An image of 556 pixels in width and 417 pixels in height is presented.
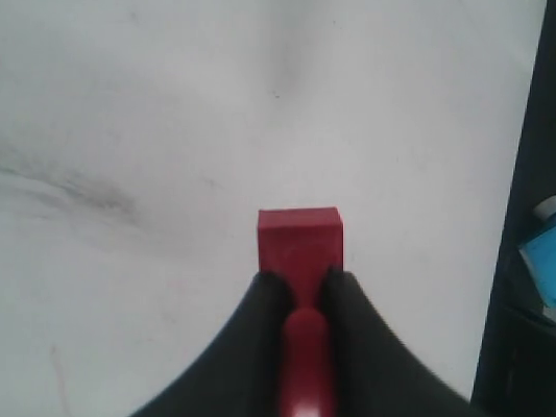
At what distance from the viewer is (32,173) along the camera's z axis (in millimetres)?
134

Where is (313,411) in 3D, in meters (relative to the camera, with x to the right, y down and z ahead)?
(0.007, 0.039, 0.102)

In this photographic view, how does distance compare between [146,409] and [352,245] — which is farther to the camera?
[352,245]

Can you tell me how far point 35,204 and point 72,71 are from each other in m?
0.036

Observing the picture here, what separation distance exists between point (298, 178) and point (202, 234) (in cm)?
4.3

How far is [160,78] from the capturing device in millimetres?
153

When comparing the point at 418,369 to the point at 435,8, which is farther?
the point at 435,8

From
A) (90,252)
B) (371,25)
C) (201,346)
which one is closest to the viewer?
(90,252)

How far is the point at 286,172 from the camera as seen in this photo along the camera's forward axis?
0.608ft

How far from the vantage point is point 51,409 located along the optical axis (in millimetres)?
144

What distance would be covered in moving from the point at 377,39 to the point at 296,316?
0.142m

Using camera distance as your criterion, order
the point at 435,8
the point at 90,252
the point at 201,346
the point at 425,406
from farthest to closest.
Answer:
1. the point at 435,8
2. the point at 201,346
3. the point at 90,252
4. the point at 425,406

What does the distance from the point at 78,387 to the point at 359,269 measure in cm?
11.3

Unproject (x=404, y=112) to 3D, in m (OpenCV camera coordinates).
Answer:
(0.056, -0.042, 0.222)

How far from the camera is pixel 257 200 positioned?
0.179 meters

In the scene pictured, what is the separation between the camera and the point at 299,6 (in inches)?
7.17

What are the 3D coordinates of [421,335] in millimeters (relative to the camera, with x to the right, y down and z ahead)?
(68, 60, 247)

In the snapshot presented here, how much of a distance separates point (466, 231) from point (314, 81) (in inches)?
4.89

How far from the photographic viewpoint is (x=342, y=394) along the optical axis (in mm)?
93

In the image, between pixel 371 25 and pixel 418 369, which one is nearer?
pixel 418 369

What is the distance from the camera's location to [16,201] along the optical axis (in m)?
0.133

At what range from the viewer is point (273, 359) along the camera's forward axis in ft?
0.315

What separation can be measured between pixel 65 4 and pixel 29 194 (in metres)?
0.050
